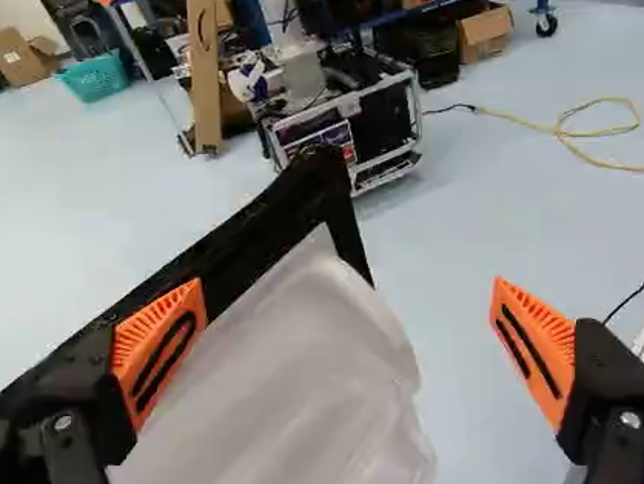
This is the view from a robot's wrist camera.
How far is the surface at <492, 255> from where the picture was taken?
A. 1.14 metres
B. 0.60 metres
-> A. 1.14 metres
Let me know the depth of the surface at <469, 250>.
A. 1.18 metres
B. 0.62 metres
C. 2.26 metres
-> A. 1.18 metres
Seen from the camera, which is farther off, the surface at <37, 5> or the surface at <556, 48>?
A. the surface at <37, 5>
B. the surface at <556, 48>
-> A. the surface at <37, 5>
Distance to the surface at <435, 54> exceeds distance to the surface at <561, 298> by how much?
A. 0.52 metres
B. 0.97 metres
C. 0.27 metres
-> B. 0.97 metres
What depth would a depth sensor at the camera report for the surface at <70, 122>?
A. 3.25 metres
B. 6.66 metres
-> A. 3.25 metres
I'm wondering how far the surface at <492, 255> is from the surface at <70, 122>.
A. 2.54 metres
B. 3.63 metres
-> B. 3.63 metres
